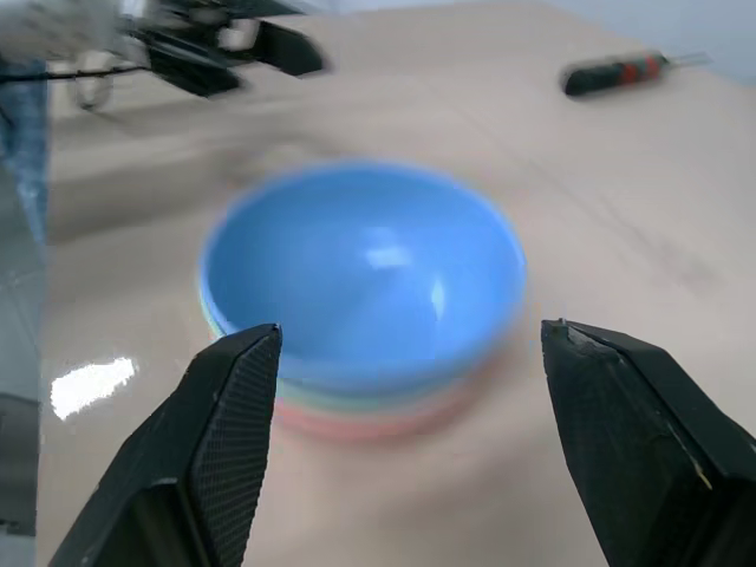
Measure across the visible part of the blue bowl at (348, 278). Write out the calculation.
Actual size ≈ 14.8 cm
Opposite edges: (201, 278), (525, 278)
Size in the image = 525 - 201 = 324 px
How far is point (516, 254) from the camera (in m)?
0.226
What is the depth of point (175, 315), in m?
0.276
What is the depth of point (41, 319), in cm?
27.4
